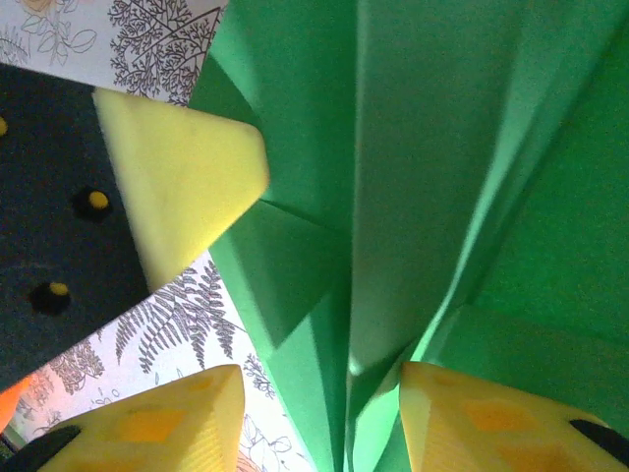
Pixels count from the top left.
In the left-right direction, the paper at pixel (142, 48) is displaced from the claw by 6.8 centimeters to the left.
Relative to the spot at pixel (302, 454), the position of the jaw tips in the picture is higher.
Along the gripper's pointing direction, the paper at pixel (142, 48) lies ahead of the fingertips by 9.5 centimeters.
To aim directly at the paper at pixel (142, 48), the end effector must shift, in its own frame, up.
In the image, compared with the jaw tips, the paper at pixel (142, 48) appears higher.
